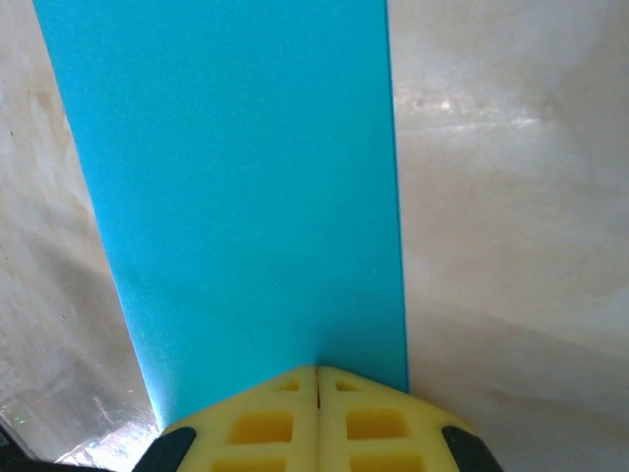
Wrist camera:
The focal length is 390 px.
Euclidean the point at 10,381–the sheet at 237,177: 0.31 m
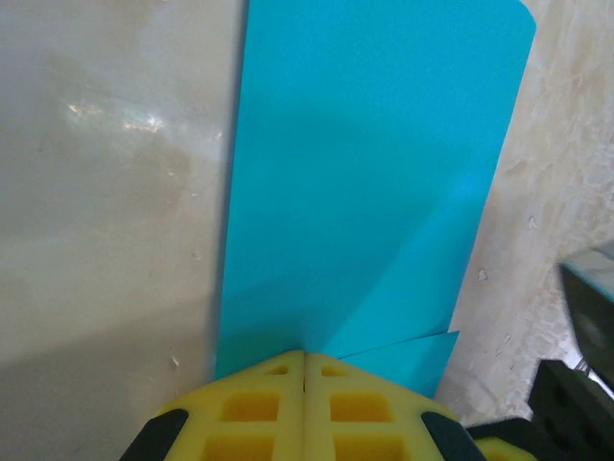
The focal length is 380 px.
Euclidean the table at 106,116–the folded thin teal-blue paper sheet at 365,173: 0.06 m
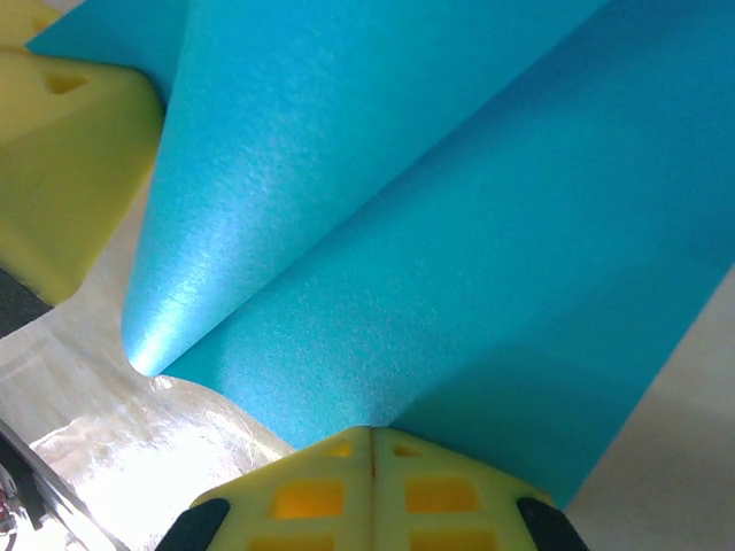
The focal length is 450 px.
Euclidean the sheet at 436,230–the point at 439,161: 0.01 m
